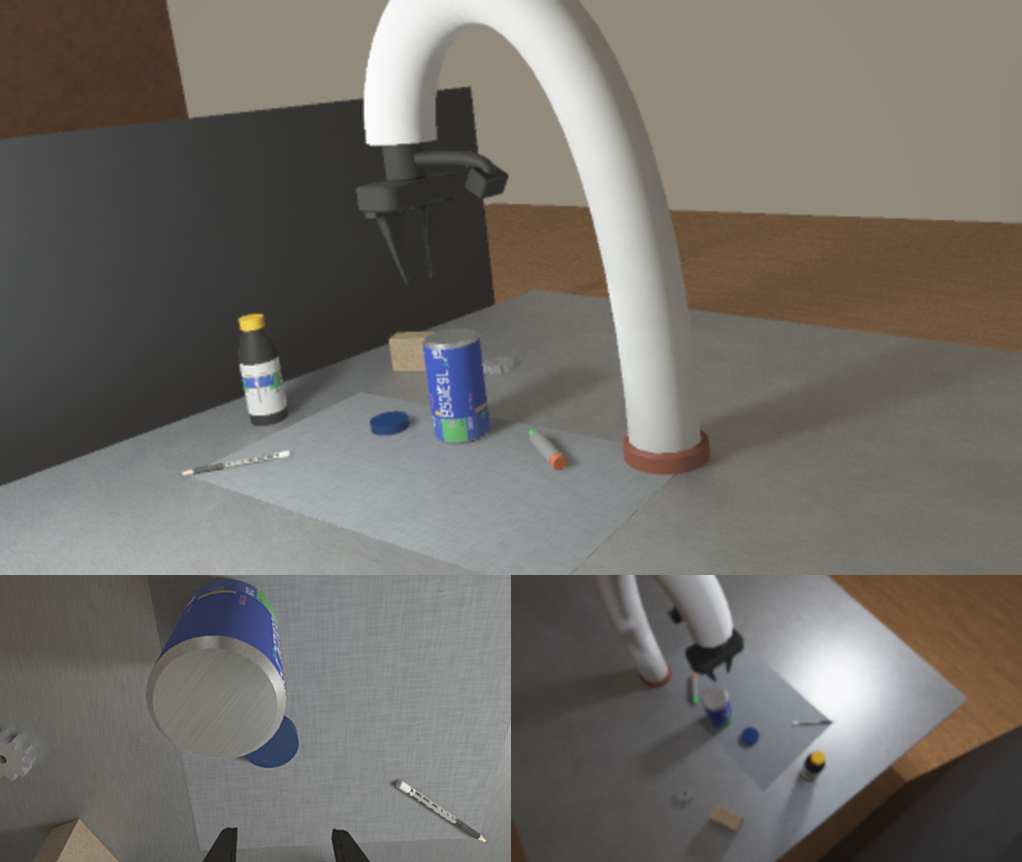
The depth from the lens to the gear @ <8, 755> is 35 centimeters.
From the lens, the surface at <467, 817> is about 39 centimeters away.
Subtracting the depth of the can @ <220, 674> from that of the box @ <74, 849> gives 19 centimeters.
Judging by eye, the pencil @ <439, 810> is 38 centimeters from the camera.
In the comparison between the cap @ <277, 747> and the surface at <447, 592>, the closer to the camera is the surface at <447, 592>.
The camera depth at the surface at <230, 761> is 36 centimeters.
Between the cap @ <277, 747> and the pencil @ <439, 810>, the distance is 17 centimeters.
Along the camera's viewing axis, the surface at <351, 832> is 40 centimeters out.
